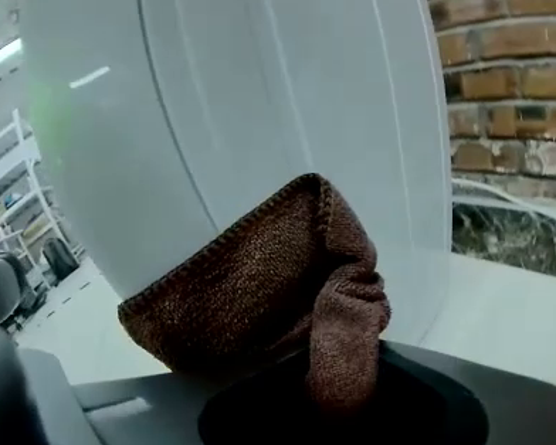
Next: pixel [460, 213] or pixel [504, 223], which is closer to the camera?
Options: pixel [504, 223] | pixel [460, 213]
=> pixel [504, 223]
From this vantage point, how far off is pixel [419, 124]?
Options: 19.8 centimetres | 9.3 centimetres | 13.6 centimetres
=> 13.6 centimetres
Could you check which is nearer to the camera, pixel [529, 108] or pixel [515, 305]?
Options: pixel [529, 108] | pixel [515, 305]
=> pixel [529, 108]
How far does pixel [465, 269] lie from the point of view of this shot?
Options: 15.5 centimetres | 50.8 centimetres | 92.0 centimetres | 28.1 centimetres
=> 28.1 centimetres
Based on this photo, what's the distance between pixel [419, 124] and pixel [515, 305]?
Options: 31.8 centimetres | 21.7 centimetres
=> 31.8 centimetres
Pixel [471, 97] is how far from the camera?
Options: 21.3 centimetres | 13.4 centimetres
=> 21.3 centimetres
